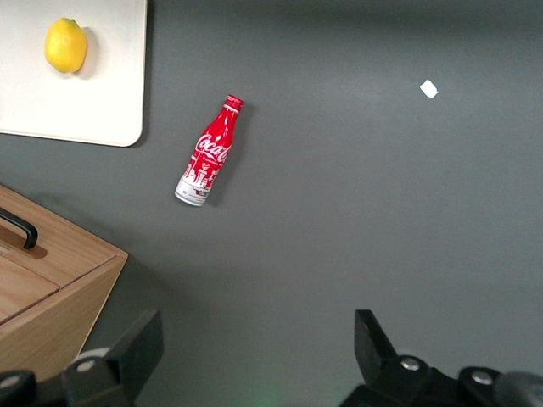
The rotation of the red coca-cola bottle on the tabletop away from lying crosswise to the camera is 63 degrees.
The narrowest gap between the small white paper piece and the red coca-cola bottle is 0.292 m.
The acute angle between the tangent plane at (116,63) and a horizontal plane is 1 degree.
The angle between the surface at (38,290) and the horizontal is 89 degrees.
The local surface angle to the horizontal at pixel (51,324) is 89 degrees.
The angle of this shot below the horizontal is 80 degrees.
